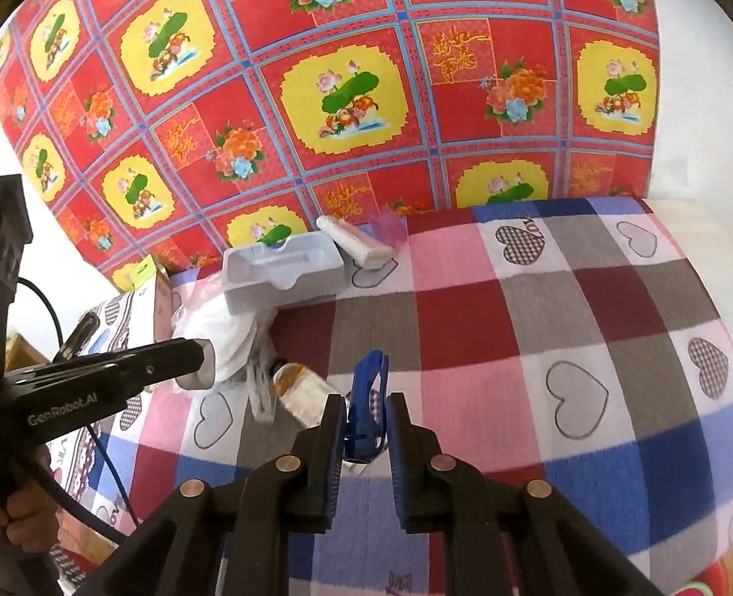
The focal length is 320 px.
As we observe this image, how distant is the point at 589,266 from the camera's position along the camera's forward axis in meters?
0.236

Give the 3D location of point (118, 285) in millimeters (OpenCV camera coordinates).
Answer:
(-466, -35, 459)

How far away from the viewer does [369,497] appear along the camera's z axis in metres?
0.172

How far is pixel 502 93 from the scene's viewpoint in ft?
0.778

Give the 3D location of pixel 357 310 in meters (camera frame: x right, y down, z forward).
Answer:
(-0.008, 0.011, 0.279)

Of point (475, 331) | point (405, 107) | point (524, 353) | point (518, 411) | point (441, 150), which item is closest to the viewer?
point (518, 411)

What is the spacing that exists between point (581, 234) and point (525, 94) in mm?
150

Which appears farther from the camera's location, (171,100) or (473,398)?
(171,100)

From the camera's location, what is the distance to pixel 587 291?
220 mm

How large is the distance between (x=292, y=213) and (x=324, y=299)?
0.426 feet

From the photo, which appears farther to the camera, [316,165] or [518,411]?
[316,165]

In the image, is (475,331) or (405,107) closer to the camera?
(475,331)

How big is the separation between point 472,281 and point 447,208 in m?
0.123

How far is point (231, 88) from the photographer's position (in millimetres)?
241

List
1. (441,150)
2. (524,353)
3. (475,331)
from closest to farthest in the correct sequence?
(524,353) → (475,331) → (441,150)

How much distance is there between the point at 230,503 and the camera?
0.201 ft

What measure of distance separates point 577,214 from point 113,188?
57.7 centimetres

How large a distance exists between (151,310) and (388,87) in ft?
1.178

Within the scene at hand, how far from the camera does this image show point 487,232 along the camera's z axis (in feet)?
0.972

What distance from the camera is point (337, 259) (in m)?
0.289

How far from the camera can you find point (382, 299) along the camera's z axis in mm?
281

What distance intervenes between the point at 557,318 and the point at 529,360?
0.150ft

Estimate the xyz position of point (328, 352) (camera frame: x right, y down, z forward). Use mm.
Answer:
(-32, 45, 258)
